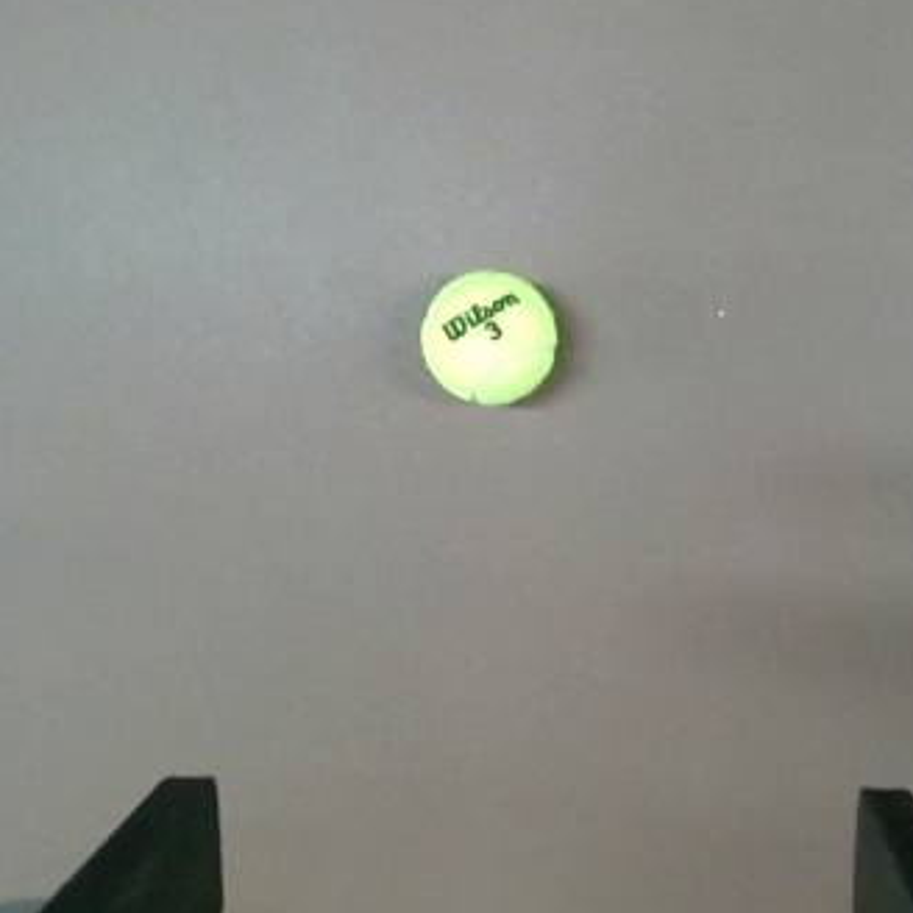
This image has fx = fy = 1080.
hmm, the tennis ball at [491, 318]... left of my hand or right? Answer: left
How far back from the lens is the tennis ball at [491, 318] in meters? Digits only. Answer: 0.529
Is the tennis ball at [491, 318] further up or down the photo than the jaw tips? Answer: up
